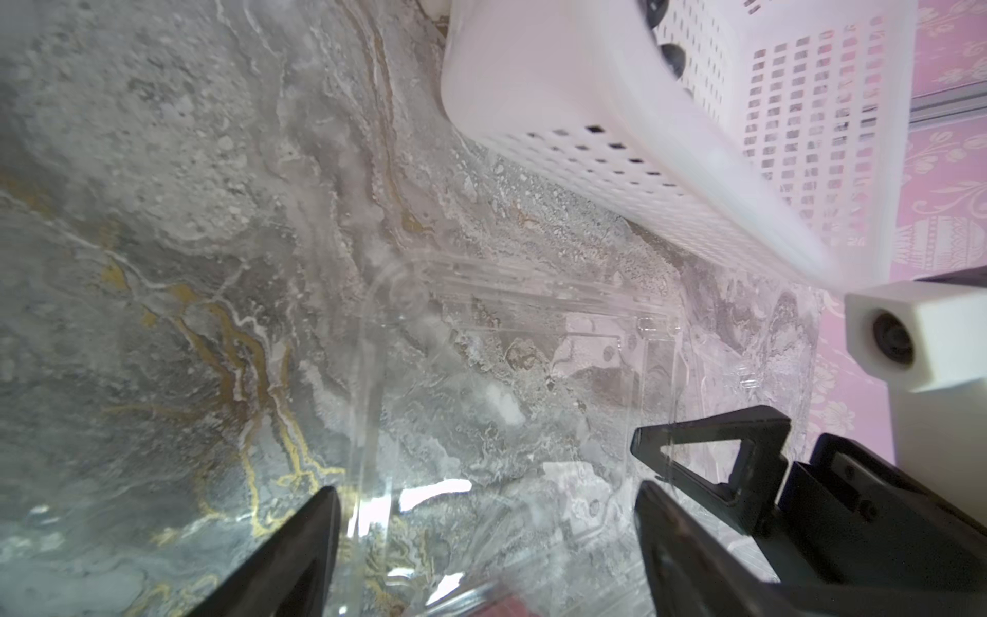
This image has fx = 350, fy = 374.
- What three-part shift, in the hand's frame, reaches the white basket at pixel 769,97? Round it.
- right 9 inches, up 4 inches and forward 11 inches
